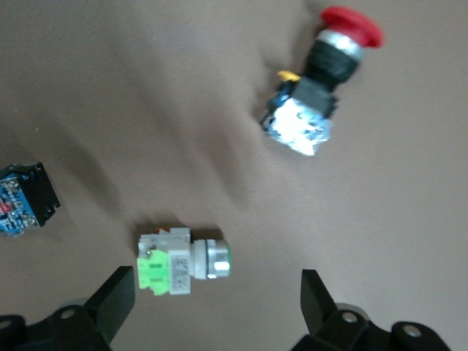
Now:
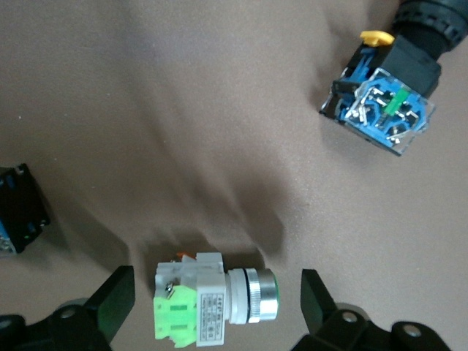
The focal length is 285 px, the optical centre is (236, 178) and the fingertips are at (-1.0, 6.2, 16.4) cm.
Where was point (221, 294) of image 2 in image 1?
[186, 256]
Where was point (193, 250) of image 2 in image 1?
[167, 225]
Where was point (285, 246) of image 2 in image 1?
[238, 223]
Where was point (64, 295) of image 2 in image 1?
[71, 259]
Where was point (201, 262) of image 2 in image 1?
[173, 234]
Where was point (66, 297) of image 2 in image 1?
[73, 260]
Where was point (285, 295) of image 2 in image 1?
[237, 258]
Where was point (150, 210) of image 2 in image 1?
[134, 196]
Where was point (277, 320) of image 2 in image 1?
[230, 277]
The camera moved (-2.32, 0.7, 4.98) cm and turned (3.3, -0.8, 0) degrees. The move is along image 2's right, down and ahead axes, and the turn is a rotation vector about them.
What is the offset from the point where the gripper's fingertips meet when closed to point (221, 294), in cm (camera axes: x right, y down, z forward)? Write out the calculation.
Match in image 1: (186, 256)
Lens distortion: small
With the camera's turn undone = (186, 256) rotated by (-3.3, 0.8, 0) degrees = (189, 274)
Disparity in x = 189 − 221 = -32 px
Pixels from centre = 189 − 236 = -47 px
Depth = (focal length × move right − pixels from centre × move ahead) / disparity = (285 × (-2.32) − (-47) × 4.98) / (-32) = (-661.2 − (-234.06)) / (-32) = -427.14 / (-32) = 13.3 cm
Right of the camera = (x − centre x) × depth / focal length = (221 − 236) × 13.3 / 285 = -0.7 cm
Down from the camera = (y − centre y) × depth / focal length = (294 − 178) × 13.3 / 285 = 5.4 cm
From the fingertips = (right, down, depth) − fingertips = (-0.7, 5.4, 13.3) − (-1.0, 6.2, 16.4) = (0.3, -0.8, -3.1) cm
Would the fingertips close on that exact spot? maybe
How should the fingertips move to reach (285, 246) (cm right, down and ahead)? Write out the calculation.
Match in image 1: (238, 223)
Lens distortion: small
With the camera's turn undone = (238, 223) rotated by (-3.3, 0.8, 0) degrees = (242, 240)
Disparity in x = 242 − 285 = -43 px
Pixels from centre = 242 − 236 = 6 px
Depth = (focal length × move right − pixels from centre × move ahead) / disparity = (285 × (-2.32) − 6 × 4.98) / (-43) = (-661.2 − 29.88) / (-43) = -691.08 / (-43) = 16.1 cm
Right of the camera = (x − centre x) × depth / focal length = (285 − 236) × 16.1 / 285 = 2.8 cm
Down from the camera = (y − centre y) × depth / focal length = (246 − 178) × 16.1 / 285 = 3.8 cm
From the fingertips = (right, down, depth) − fingertips = (2.8, 3.8, 16.1) − (-1.0, 6.2, 16.4) = (3.8, -2.4, -0.3) cm
Would the fingertips close on that exact spot? no
